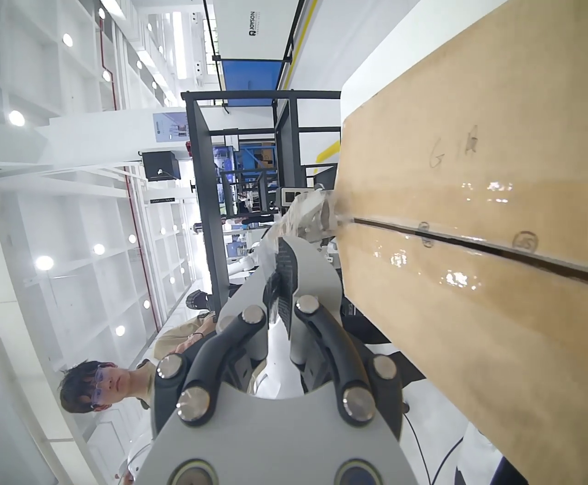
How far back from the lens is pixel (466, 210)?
The camera depth at pixel (466, 210) is 0.4 ft.
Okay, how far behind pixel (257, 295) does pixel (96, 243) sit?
Compared with pixel (257, 295), pixel (96, 243) is farther from the lens by 11.8 ft.
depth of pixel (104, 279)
As far as I can tell, pixel (104, 279) is 12.3 ft from the camera.
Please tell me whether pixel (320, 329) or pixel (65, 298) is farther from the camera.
Of pixel (320, 329) and pixel (65, 298), the more distant from the viewpoint is pixel (65, 298).
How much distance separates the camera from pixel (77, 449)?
The camera depth at pixel (77, 449) is 6.3 ft.
